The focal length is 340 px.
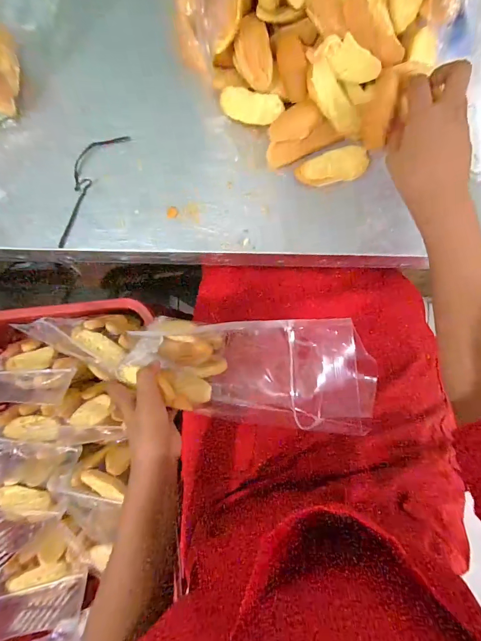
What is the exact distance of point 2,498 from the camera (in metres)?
0.564

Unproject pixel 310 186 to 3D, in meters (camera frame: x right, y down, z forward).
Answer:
(0.089, -0.172, 0.429)

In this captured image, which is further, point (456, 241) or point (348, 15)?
point (348, 15)

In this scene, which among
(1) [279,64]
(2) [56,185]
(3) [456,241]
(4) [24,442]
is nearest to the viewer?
(3) [456,241]

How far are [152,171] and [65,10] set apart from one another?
0.830 ft

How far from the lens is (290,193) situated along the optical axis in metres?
0.435

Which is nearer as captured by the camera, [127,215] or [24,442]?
[127,215]

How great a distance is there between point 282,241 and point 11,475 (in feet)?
1.949

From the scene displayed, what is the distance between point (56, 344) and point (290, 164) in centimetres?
43.2

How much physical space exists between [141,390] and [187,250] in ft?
0.633

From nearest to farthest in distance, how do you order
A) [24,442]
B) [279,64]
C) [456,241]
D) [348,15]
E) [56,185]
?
[456,241] < [348,15] < [279,64] < [56,185] < [24,442]

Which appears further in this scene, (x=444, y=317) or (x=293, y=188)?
(x=293, y=188)

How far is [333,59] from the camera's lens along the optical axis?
389mm

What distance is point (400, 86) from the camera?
0.349 m

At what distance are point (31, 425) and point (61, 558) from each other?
8.97 inches

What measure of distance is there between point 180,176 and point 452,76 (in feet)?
1.031

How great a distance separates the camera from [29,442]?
55.7 cm

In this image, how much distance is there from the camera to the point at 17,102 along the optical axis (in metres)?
0.482

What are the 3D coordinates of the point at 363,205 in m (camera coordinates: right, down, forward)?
(0.156, -0.147, 0.428)

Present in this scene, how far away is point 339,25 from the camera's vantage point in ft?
1.250

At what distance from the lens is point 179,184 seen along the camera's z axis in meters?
0.452

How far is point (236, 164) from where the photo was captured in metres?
0.439

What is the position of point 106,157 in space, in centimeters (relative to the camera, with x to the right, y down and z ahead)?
(-18.6, -22.6, 46.5)
